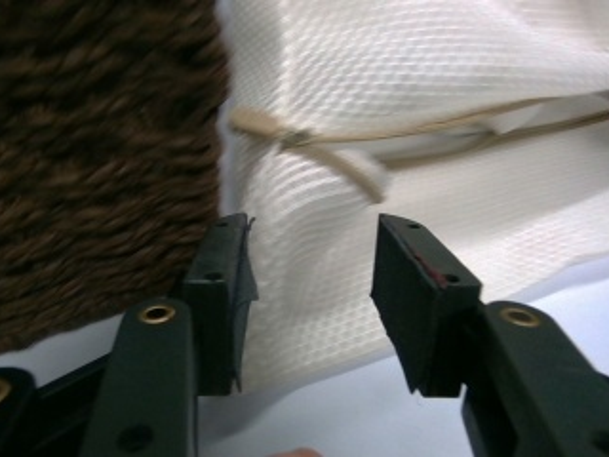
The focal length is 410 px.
Seen from the camera, of the surface at column 598, row 187 and the surface at column 387, row 269 the further one is the surface at column 598, row 187.
The surface at column 326, row 364 is at a depth of 12 cm.
The camera's distance to the surface at column 162, row 61 comes out to 7 cm.
From where the picture was taken, the surface at column 122, row 277 is about 12 cm away.
The distance from the surface at column 122, row 277 to the surface at column 387, row 269 is 8 cm.
The surface at column 107, row 229 is at a depth of 10 cm.
